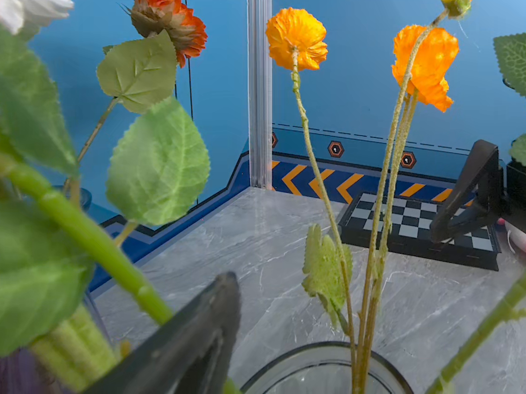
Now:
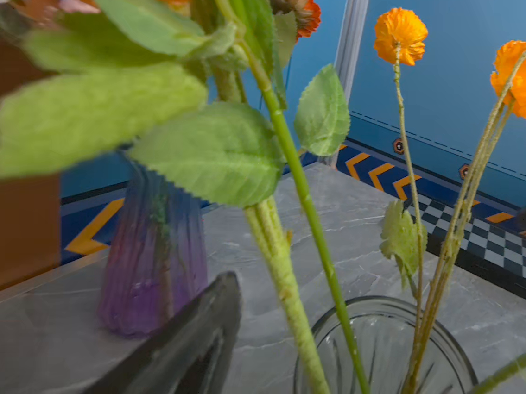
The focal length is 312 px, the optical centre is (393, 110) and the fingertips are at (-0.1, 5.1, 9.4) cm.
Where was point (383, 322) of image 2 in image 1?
[315, 372]
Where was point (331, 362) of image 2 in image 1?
out of view
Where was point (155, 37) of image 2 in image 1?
out of view
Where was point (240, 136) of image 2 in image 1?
out of view
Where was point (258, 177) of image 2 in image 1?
[35, 296]
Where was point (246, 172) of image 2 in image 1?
[2, 301]
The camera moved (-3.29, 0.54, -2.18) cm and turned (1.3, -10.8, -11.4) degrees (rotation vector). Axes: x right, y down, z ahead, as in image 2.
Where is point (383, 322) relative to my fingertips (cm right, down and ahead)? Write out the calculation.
Same point in image 1: (315, 372)
Lens distortion: small
With the camera's turn undone = (315, 372) rotated by (-1.3, 10.8, 11.4) degrees = (325, 358)
Shift in x = 325 − 383 = -58 px
Pixels from centre = 325 − 393 = -68 px
Depth = (focal length × move right − pixels from centre × move ahead) ÷ shift = (312 × (-3.29) − (-68) × (-2.18)) ÷ (-58) = (-1026.48 − 148.24) ÷ (-58) = -1174.72 ÷ (-58) = 20.3 cm
Right of the camera ≈ -0.6 cm
Down from the camera ≈ 12.9 cm
Offset = (right, down, depth) − fingertips = (-0.6, 12.9, 20.3) − (-0.1, 5.1, 9.4) = (-0.5, 7.8, 10.9) cm
Between the fingers? no
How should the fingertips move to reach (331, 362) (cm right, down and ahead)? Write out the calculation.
Same point in image 1: out of view, so can't triangulate
Estimated depth ≈ 18.1 cm
Right of the camera ≈ -3.6 cm
Down from the camera ≈ 13.7 cm
Offset = (right, down, depth) − fingertips = (-3.6, 13.7, 18.1) − (-0.1, 5.1, 9.4) = (-3.5, 8.6, 8.7) cm
Between the fingers? no
